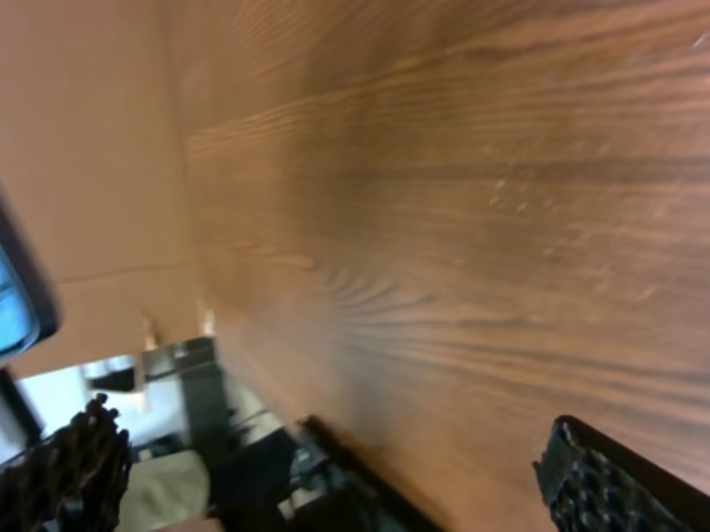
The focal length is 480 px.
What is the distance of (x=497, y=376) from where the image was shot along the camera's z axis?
310mm

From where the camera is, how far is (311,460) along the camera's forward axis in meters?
0.503

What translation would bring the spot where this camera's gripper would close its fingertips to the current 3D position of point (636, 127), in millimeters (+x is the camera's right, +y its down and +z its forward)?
(128, -96, 119)

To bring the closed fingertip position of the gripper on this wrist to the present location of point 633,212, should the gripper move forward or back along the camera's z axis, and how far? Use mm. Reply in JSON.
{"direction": "forward", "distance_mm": 127}

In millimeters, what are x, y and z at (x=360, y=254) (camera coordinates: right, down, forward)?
(4, -10, 419)

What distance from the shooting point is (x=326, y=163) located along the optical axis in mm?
440

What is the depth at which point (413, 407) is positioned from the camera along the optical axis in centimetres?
39.4

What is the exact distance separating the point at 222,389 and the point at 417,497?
2.950 meters

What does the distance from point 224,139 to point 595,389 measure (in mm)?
553

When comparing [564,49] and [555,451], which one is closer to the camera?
[555,451]

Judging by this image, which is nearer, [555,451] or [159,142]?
[555,451]

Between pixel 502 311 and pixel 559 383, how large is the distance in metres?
0.052

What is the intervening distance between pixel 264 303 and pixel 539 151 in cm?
45.0

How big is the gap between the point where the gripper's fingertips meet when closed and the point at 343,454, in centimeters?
43.0

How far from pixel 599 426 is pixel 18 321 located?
26.6cm

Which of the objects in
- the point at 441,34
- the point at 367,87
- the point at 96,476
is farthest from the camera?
the point at 367,87

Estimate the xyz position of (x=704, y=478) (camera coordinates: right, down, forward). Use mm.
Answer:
(157, 95, 217)

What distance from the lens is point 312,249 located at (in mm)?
489

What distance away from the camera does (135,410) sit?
9.543 feet

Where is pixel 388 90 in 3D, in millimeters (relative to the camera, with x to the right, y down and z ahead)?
(24, -128, 349)

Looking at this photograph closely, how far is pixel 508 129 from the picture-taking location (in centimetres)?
27.0

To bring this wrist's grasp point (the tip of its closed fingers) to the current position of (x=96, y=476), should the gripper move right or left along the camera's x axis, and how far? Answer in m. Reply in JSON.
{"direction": "left", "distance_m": 0.040}

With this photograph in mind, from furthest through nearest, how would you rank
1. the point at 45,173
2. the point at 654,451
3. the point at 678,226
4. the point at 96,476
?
the point at 45,173 > the point at 654,451 > the point at 678,226 > the point at 96,476

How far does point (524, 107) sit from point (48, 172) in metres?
0.711

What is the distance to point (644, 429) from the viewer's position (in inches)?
9.31

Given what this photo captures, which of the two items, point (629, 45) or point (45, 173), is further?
point (45, 173)

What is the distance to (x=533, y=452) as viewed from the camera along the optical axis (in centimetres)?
29.7
